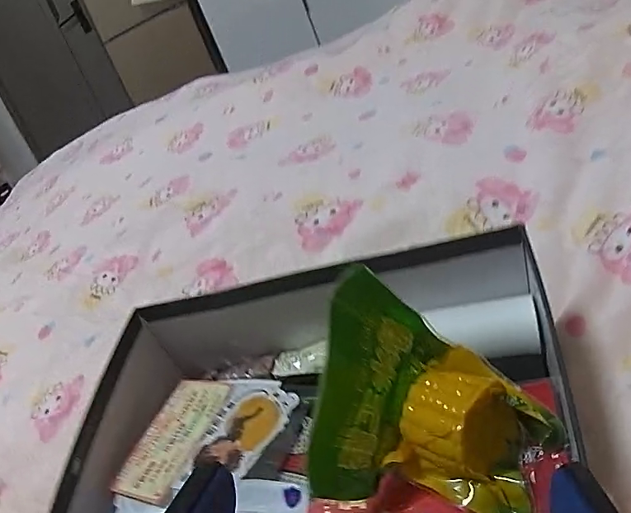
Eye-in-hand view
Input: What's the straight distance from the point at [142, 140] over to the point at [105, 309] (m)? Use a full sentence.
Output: Between the point at [142, 140] and the point at [105, 309], the distance is 0.557 m.
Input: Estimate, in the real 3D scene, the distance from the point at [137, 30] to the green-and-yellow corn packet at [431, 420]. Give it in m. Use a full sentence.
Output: The actual distance between the point at [137, 30] and the green-and-yellow corn packet at [431, 420] is close to 2.240 m.
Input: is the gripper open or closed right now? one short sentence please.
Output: the gripper looks open, with its two dark tips spread apart at the bottom.
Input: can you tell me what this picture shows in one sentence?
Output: an open box with dark edges holding colorful packets and cards sits on a fabric with a cute cartoon print, with the tips of a gripper at the bottom.
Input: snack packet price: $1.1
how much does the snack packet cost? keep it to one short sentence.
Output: the snack packet costs $1.1.
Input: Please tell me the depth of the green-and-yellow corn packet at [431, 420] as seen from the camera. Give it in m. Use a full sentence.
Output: From the viewpoint of this photo, the green-and-yellow corn packet at [431, 420] is 0.214 m away.
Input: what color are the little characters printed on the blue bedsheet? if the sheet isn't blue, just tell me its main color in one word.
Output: pink
